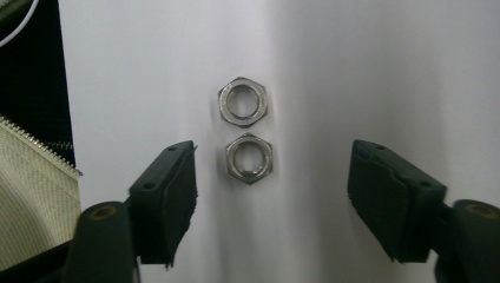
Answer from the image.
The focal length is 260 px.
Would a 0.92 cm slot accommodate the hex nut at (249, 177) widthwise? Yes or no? no
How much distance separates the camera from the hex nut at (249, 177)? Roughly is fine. 0.12 m
